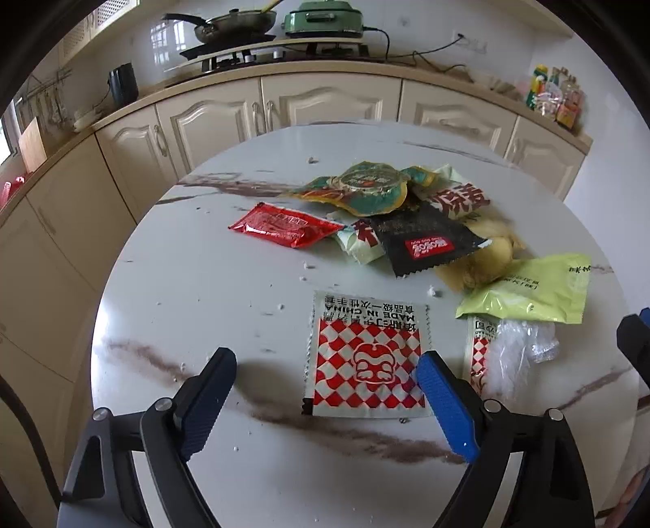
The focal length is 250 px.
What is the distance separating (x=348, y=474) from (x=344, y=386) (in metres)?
0.045

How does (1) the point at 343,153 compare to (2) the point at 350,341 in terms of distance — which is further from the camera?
(1) the point at 343,153

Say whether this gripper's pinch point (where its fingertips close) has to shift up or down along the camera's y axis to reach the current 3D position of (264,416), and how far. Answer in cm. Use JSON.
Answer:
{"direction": "down", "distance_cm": 3.0}

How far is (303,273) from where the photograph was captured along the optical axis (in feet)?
0.551

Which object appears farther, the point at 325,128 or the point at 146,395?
the point at 325,128

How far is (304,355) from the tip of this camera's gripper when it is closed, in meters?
0.015

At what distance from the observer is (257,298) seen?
15.8cm

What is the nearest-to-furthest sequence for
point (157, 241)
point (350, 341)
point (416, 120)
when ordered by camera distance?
point (350, 341)
point (157, 241)
point (416, 120)

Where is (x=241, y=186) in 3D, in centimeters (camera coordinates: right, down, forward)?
(-8.8, -9.9, 23.6)

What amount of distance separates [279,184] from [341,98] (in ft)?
2.080

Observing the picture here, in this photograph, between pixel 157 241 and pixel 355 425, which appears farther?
pixel 157 241

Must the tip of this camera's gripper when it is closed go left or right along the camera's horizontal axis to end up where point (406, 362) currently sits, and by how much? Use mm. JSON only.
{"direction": "right", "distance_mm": 40}

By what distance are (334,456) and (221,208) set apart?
0.685ft

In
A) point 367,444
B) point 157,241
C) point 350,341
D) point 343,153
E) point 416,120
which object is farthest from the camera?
point 416,120

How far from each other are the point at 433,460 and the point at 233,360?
0.114m

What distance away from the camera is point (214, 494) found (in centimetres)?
8.9

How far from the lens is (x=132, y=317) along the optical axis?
0.148 meters

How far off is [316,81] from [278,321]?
77.8 centimetres

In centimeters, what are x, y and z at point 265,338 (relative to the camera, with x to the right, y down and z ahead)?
(-3.7, 2.9, 14.2)

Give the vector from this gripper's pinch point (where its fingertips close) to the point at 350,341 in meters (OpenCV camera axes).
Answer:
(0.011, -0.006, 0.009)

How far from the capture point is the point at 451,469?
9.7 cm

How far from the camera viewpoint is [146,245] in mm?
189

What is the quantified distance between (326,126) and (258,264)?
285 millimetres

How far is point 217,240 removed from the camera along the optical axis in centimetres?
18.8

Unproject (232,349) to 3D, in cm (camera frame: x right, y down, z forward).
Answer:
(-5.5, 3.5, 13.7)

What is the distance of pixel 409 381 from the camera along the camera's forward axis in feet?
0.414

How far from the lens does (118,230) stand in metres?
0.936
